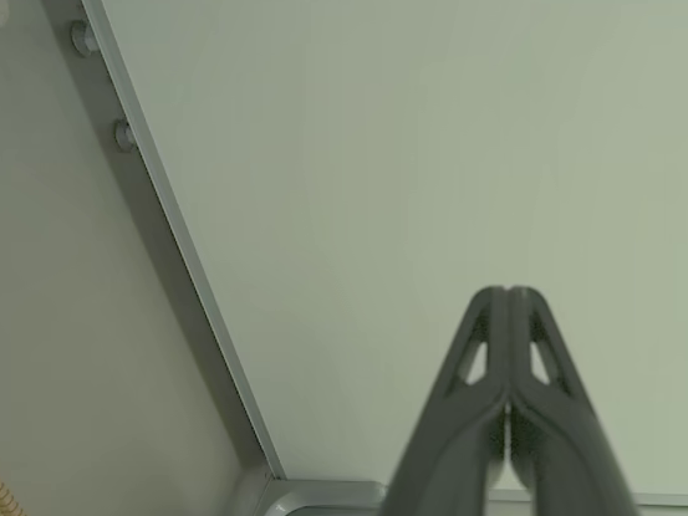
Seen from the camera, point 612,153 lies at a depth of 21.8 inches.
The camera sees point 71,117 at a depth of 28.3 inches.
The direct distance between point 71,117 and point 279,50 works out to 10.0 inches.
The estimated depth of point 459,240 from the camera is 26.1 inches.
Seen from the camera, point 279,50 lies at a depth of 24.0 inches.
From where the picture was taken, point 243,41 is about 24.2 inches away.
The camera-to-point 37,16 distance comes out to 26.8 inches.
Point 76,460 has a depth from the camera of 27.9 inches.
